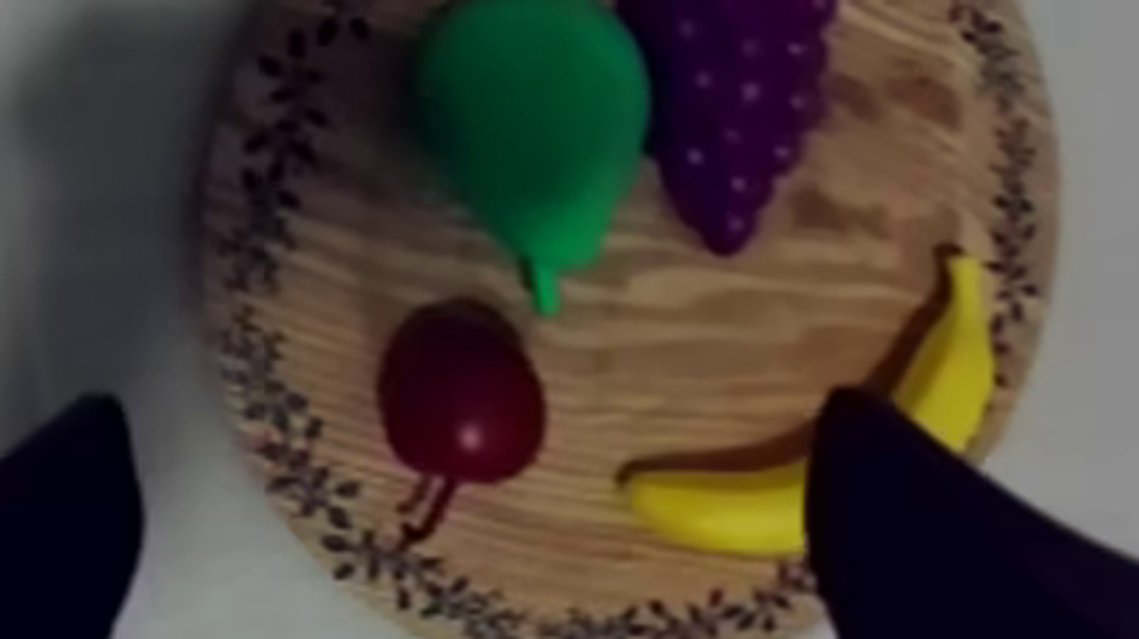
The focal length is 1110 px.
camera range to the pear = 0.29 m
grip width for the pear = 0.06 m
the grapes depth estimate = 0.30 m
